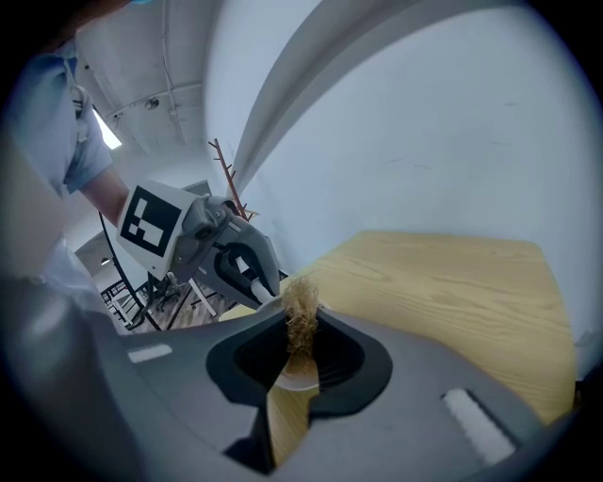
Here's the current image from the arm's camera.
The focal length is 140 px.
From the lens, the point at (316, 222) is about 0.819 meters away.
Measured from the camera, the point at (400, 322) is 0.180 meters away.
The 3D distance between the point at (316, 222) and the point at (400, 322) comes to 0.682 meters.
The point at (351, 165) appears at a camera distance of 0.483 meters.
